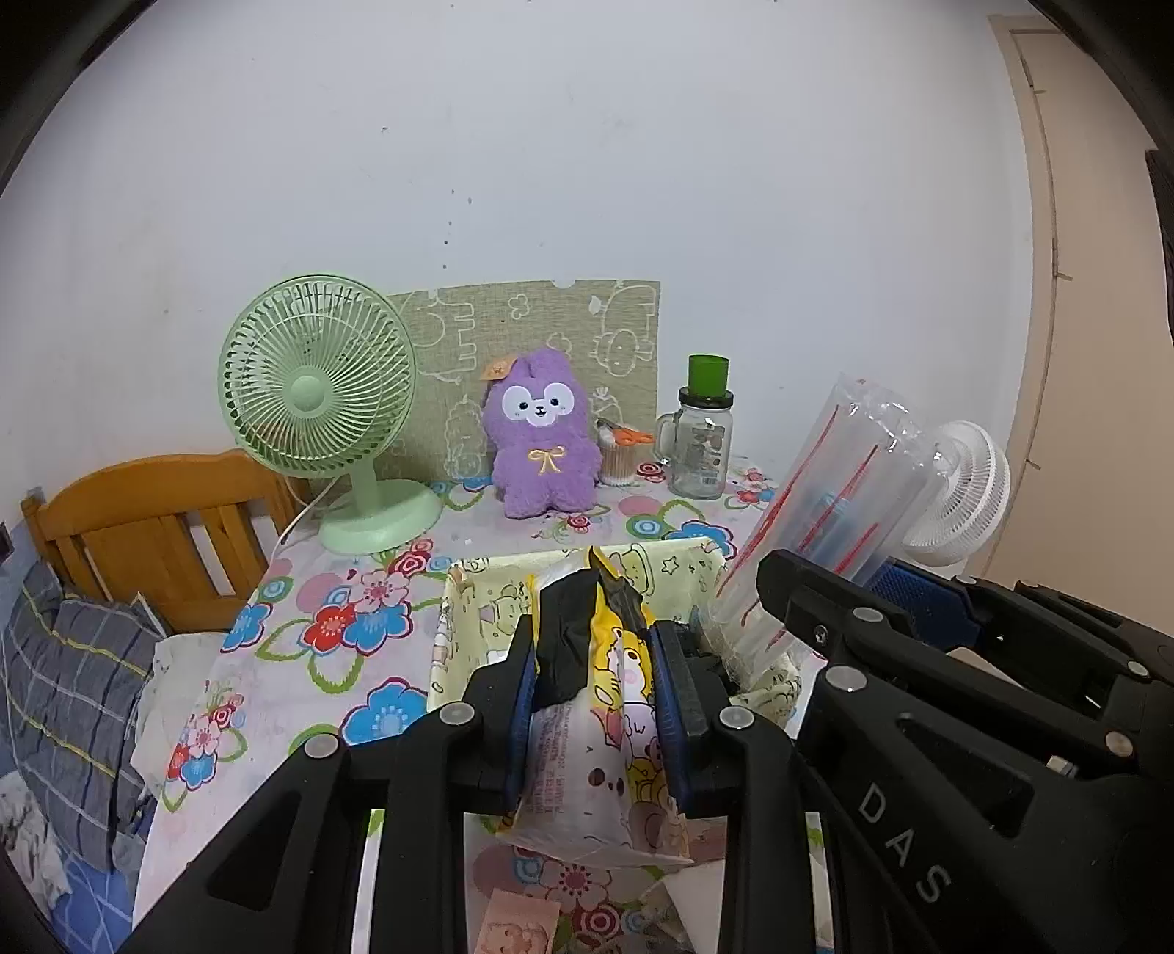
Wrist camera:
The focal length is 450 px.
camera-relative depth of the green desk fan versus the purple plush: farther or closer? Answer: closer
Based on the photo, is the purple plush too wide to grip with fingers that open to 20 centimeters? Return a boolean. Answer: false
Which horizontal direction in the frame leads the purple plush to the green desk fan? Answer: left
